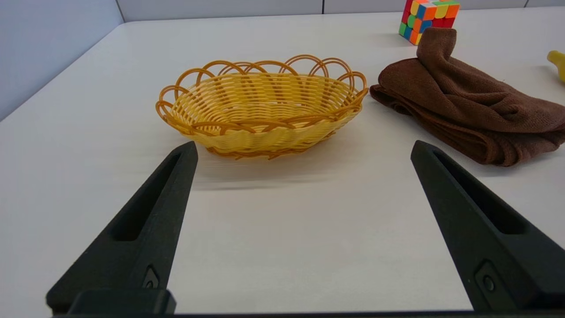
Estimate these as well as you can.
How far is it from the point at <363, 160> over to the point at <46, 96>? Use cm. 39.6 centimetres.
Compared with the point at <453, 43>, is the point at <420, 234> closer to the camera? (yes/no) Yes.
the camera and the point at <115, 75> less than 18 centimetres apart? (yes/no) No.
